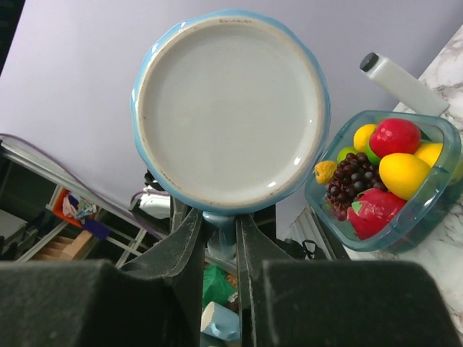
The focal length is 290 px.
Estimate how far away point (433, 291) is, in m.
0.032
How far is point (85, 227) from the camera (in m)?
2.557
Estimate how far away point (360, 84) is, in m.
0.719
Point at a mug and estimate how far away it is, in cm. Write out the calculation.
Pixel: (230, 97)
Edges: (149, 49), (298, 186)
Size in the image = √((298 − 149)² + (186 − 49)²) = 202 px
Actual size ≈ 7.9 cm
Depth = focal length × actual size / size in the image = 290 × 7.9 / 202 = 11.3 cm
